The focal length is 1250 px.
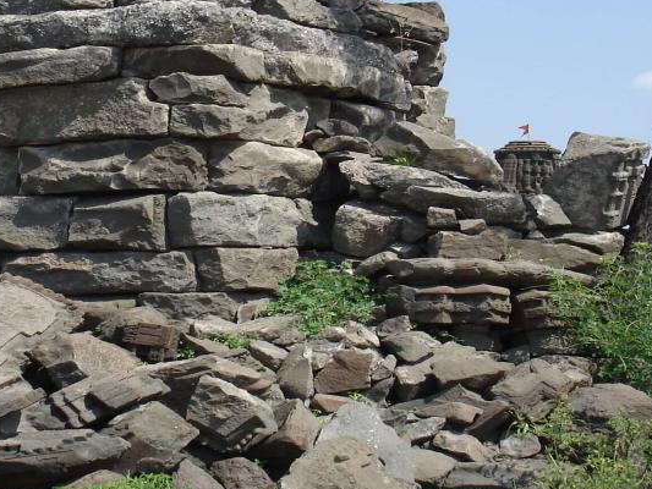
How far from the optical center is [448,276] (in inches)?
307

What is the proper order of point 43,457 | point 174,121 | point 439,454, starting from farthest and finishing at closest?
point 174,121 > point 439,454 > point 43,457

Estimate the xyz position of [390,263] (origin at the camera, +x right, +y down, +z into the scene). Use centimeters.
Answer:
(41, 12, 794)

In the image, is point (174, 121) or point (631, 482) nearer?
point (631, 482)

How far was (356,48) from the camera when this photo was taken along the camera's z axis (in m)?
8.73

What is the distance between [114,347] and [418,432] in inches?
64.8

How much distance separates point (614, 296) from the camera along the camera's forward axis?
787 centimetres

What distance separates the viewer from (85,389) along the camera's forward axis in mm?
5935

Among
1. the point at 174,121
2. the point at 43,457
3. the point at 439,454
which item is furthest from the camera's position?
the point at 174,121

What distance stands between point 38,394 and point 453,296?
286 centimetres

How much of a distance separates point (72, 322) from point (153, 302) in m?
0.89

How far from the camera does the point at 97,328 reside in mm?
6963

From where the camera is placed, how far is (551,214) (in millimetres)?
8633

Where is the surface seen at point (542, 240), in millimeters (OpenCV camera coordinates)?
(1442, -31, 8492)

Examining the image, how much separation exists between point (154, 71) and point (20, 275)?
158 centimetres

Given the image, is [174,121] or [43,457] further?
[174,121]

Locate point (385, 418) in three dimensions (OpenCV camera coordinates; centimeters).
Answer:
(32, 93, 675)

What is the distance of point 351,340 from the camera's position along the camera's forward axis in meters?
7.24

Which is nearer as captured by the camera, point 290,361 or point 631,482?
point 631,482

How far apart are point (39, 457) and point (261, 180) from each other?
3119 mm

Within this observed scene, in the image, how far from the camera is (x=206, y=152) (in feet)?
25.8

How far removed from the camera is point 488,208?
27.0 feet

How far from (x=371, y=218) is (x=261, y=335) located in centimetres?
136
